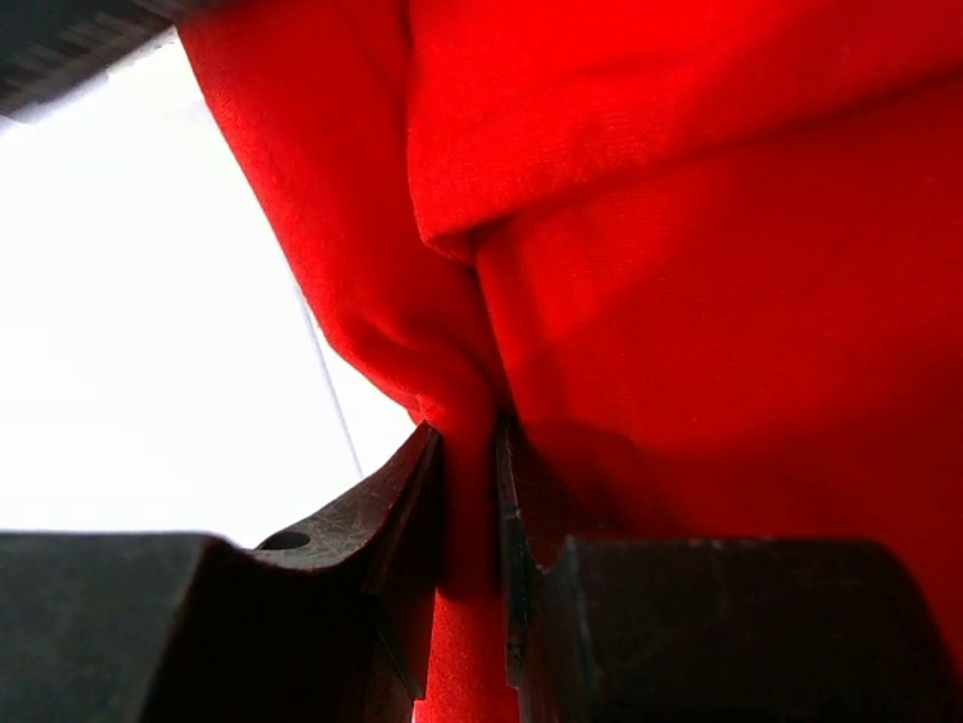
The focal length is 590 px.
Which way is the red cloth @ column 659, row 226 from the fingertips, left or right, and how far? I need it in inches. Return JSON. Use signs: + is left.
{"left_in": -1.4}

